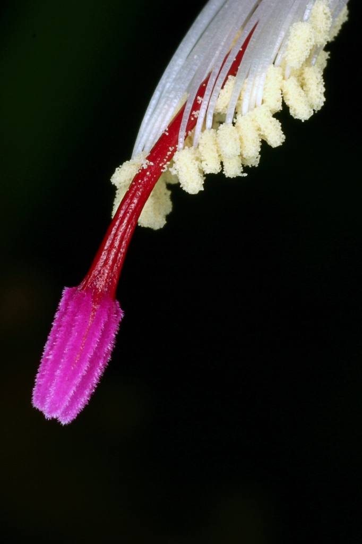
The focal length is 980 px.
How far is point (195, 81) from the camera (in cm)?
4.3
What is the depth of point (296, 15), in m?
0.042
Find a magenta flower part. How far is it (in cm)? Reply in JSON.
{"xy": [76, 354], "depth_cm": 4.1}
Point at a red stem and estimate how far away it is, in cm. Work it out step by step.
Position in the image: (139, 196)
Edge pixels: (85, 288), (255, 26)
Span in the image = sqrt((255 - 85)**2 + (288 - 26)**2) = 312 px
True span ~ 1.4 cm
Distance from the camera = focal length * true span / span in the image = 980 * 1.4 / 312 = 4.4 cm
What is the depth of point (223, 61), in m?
0.043
